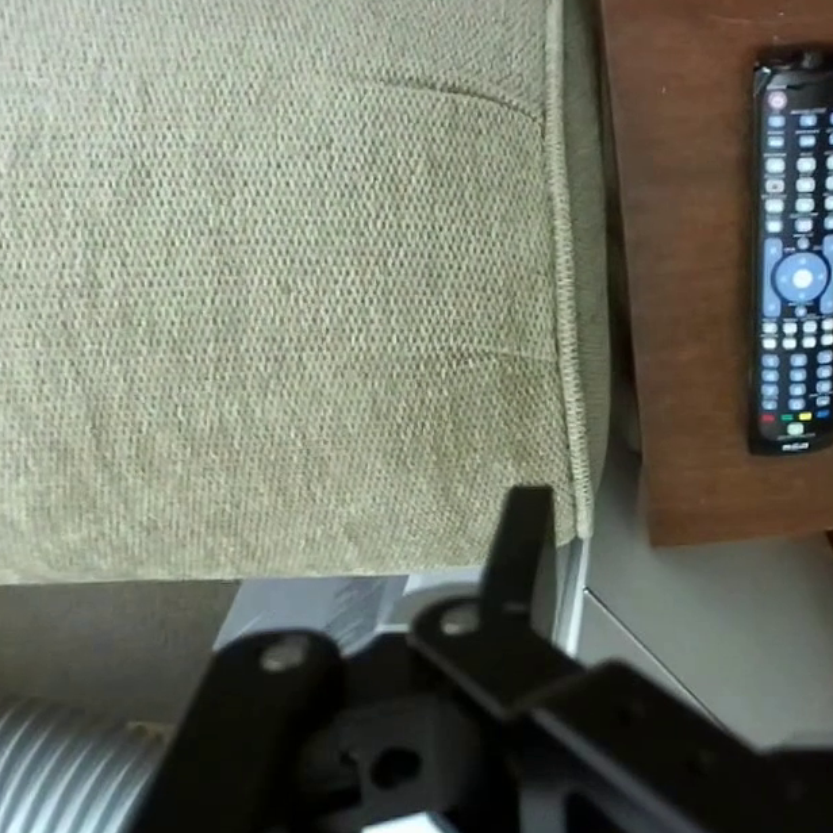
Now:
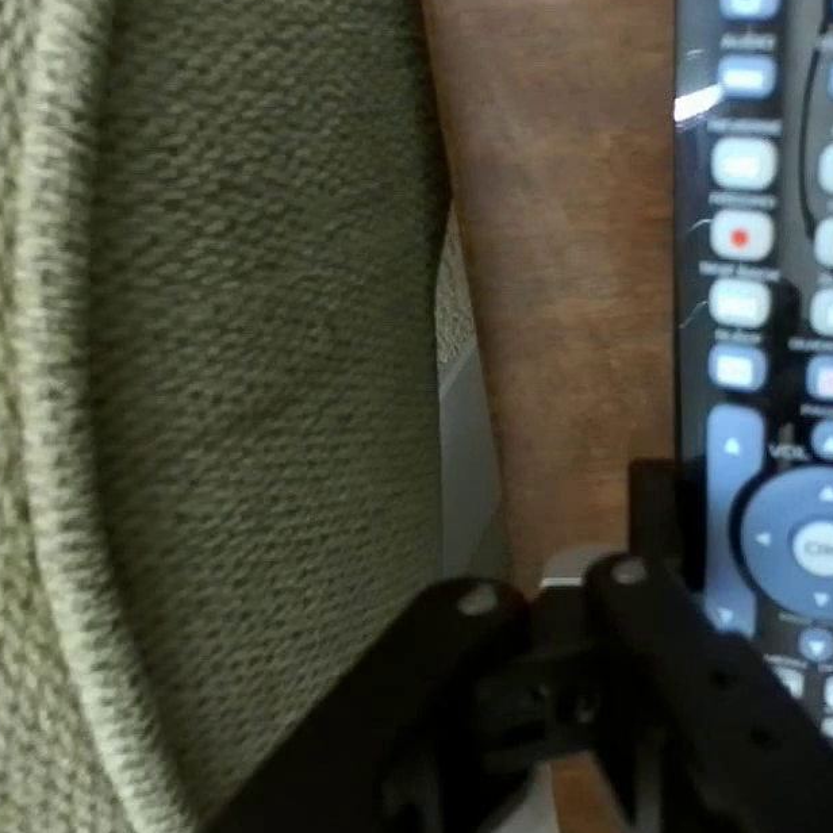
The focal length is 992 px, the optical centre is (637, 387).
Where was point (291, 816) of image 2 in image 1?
on the gripper
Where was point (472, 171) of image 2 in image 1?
[630, 208]
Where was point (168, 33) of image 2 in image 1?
[571, 177]
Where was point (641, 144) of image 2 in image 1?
[707, 194]
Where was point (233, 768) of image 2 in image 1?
[594, 449]
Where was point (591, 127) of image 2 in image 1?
[685, 188]
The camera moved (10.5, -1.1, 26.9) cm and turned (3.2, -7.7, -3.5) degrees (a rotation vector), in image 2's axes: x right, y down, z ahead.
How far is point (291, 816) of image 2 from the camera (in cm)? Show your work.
Match in image 1: it moves with the camera, so can't triangulate
Estimated depth ≈ 8.2 cm
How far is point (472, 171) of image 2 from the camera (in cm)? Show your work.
Match in image 1: (630, 208)
Lens distortion: small
Without the rotation = (630, 208) rotated by (-3.2, 7.7, 3.5) degrees = (773, 267)
Disparity in x = 773 − 472 = 301 px
Pixels from centre = 773 − 637 = 136 px
Depth = (focal length × move right − pixels from centre × move ahead) ÷ disparity = (992 × 10.5 − 136 × 26.9) ÷ 301 = (10416 − 3658.4) ÷ 301 = 6757.6 ÷ 301 = 22.5 cm
